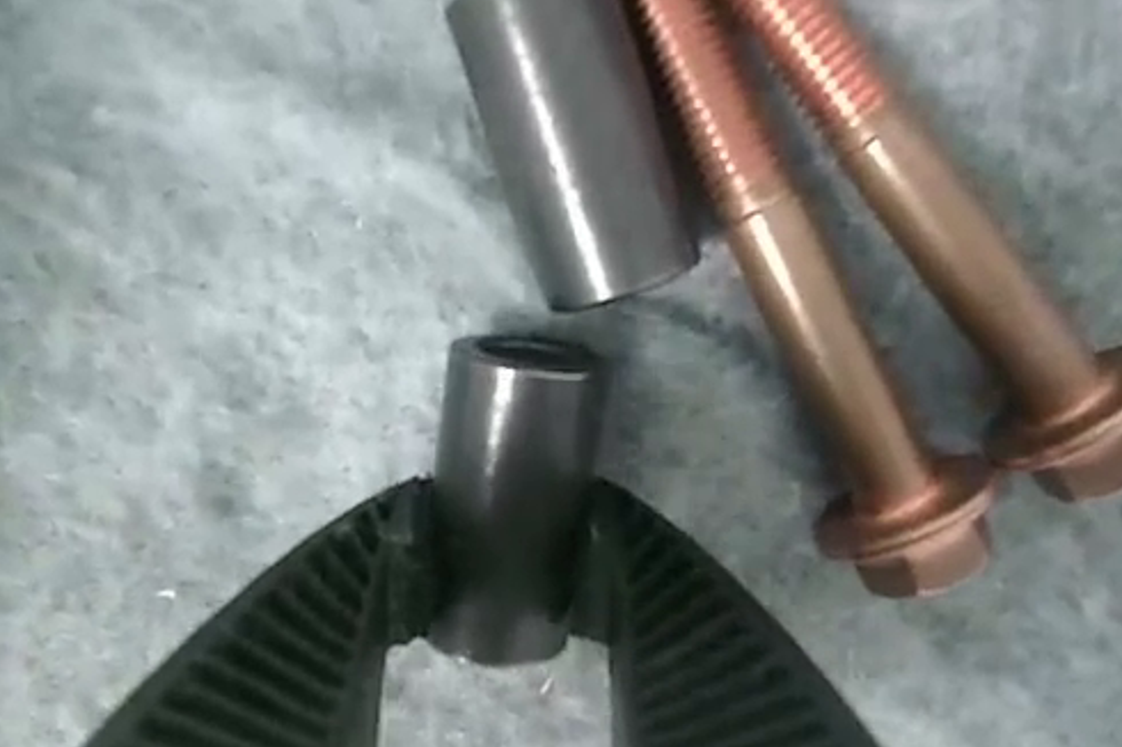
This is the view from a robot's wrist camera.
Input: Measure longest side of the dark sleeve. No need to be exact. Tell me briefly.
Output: It comes to about 4cm.
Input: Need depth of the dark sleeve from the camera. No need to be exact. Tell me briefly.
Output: 11cm from the camera.
